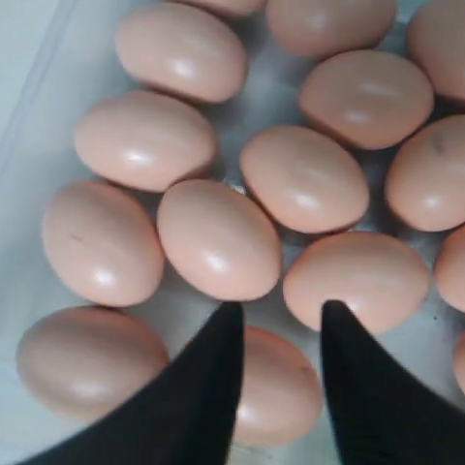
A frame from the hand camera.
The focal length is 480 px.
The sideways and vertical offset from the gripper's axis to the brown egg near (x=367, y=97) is 3.5 cm to the right and 4.7 cm up.
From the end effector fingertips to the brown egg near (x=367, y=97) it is 11.2 cm.
